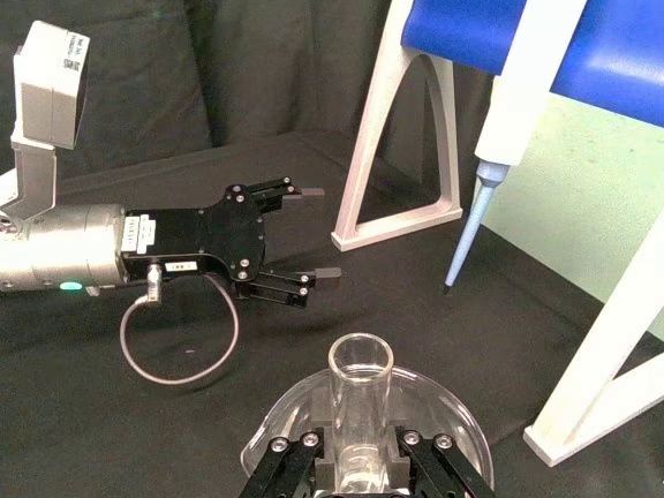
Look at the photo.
### Tell me the distance from the viewpoint to point column 66, row 247. (Unit: millimetres)
285 mm.

### Depth to point column 559, row 458, please. (Unit: millimetres)
294 mm.

### Which is more close to camera, point column 336, row 250 or point column 392, row 48?
Point column 392, row 48.

### i need the depth for point column 166, row 497
(Unit: millimetres)
278 mm.

